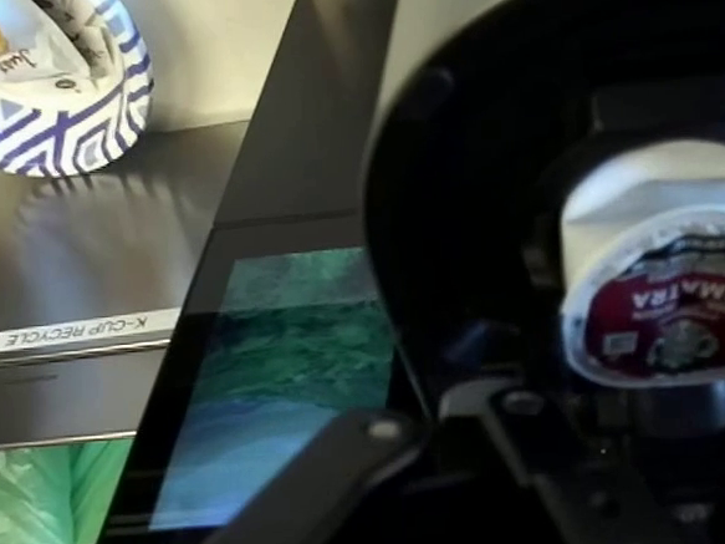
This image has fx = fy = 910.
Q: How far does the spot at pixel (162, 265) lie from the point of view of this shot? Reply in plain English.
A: Measured from the camera, the spot at pixel (162, 265) is 46.3 centimetres away.
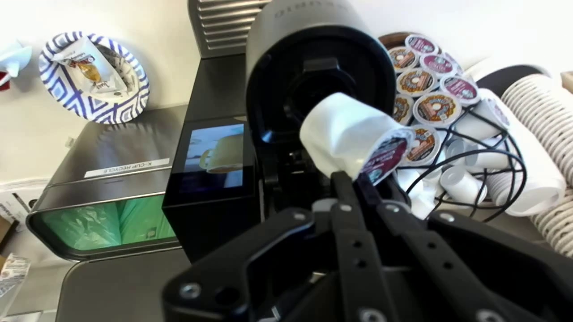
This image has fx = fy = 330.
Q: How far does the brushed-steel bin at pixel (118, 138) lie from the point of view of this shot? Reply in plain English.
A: Measured from the camera, the brushed-steel bin at pixel (118, 138) is 53.1 centimetres away.
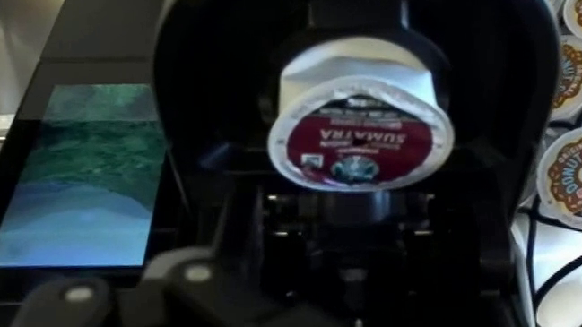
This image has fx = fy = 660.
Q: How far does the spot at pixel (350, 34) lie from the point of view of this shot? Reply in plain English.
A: Measured from the camera, the spot at pixel (350, 34) is 17.4 centimetres away.
